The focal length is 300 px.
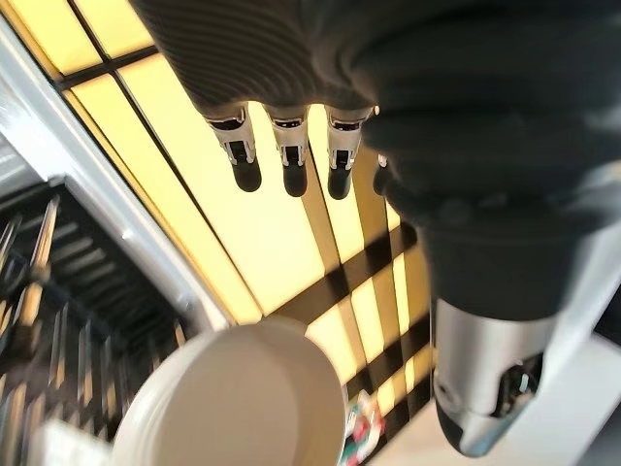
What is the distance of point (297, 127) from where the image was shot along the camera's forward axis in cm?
14.0

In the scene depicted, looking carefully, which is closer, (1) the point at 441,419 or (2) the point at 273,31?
(2) the point at 273,31

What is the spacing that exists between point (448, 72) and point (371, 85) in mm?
15

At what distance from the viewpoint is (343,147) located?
0.503 feet

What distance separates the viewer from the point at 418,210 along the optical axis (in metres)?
0.063

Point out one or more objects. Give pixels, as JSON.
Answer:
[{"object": "plate", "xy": [233, 398]}]

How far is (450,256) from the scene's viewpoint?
0.064 m

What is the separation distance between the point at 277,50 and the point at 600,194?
67 mm

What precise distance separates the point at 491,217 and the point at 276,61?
2.26 inches

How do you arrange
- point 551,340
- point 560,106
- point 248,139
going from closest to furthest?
point 560,106 → point 551,340 → point 248,139

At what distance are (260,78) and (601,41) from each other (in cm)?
6.5

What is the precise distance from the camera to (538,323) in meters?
0.064

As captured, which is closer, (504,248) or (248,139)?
(504,248)

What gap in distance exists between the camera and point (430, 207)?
6.1 cm

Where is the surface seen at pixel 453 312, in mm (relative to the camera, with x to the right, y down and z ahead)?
(32, 14, 70)

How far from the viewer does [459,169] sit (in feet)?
0.179

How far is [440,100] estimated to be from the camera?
5.1cm

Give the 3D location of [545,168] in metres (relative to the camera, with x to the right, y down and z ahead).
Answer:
(0.037, -0.013, 0.049)
